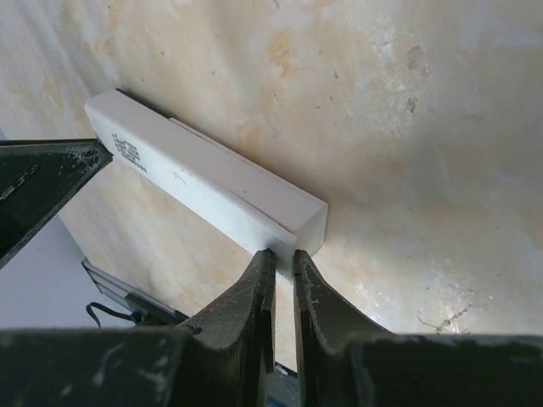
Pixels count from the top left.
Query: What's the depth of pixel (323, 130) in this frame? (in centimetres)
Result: 13.1 centimetres
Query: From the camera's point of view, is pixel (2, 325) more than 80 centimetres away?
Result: nope
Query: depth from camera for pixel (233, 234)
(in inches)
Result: 6.3 inches
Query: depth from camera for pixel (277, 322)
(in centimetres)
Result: 24.4 centimetres
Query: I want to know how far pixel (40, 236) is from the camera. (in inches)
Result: 25.5 inches
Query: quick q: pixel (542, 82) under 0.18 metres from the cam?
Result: yep
